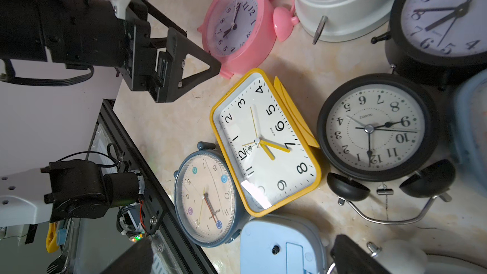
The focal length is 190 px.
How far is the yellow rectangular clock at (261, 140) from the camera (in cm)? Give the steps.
Real size ≈ 10.8 cm
Endpoints: (225, 159), (303, 119)
Size in pixels = √((303 − 225)² + (159 − 119)²) = 88 px
Distance from the camera = focal length × real size ÷ size in pixels = 190 × 10.8 ÷ 88 = 23.3 cm
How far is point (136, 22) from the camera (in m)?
0.169
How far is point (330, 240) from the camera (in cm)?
20.6
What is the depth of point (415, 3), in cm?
15.2
